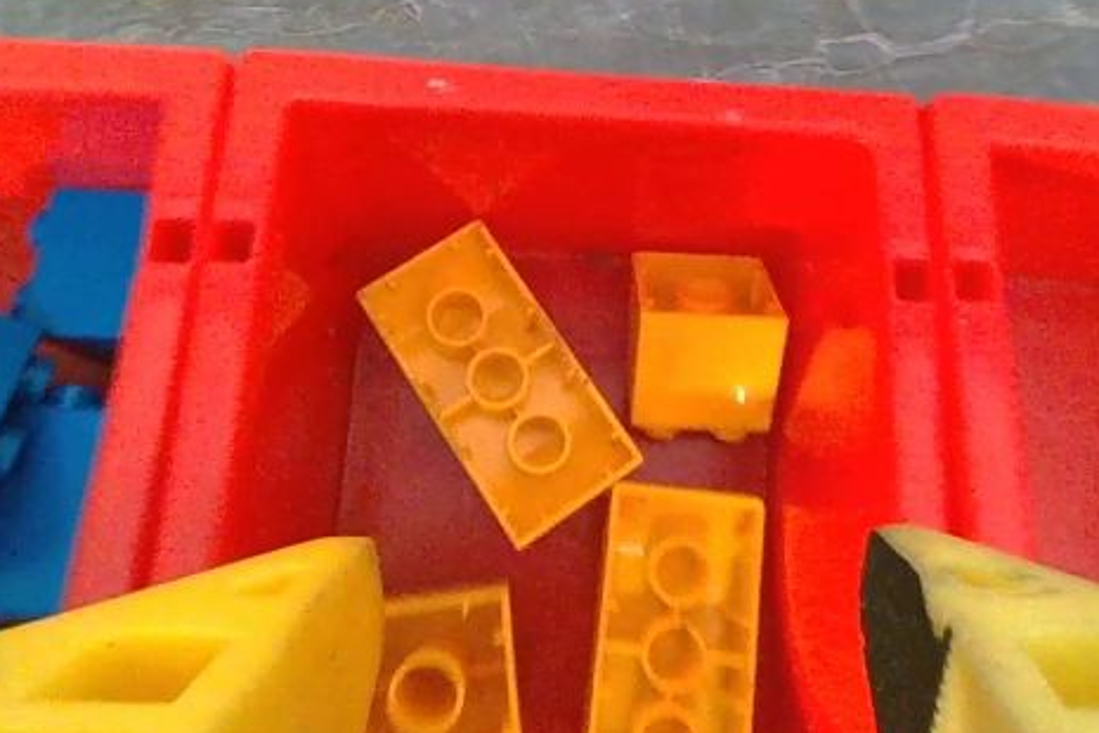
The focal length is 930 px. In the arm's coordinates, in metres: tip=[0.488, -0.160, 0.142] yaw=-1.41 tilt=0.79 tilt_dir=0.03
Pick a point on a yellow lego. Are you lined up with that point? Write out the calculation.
Yellow lego: at (542, 445)
Going straight down, the gripper lands at: (550, 568)
Offset right in the image ≈ -0.003 m
Offset up in the image ≈ 0.025 m
Image right, in the arm's axes = (cos(yaw), sin(yaw)) = (cos(-1.41), sin(-1.41)) = (0.160, -0.987)
Image up, in the arm's axes = (-sin(yaw), cos(yaw)) = (0.987, 0.160)
Move = offset right × image right + offset up × image up = -0.003 × (0.160, -0.987) + 0.025 × (0.987, 0.160) = (0.024, 0.007) m
New position = tip + move = (0.488, -0.160) + (0.024, 0.007) = (0.512, -0.153) m
Distance to move = √(0.024² + 0.007²) = 0.025 m
Lined up (within 0.02 m)? 0.025 ≥ 0.02, so no
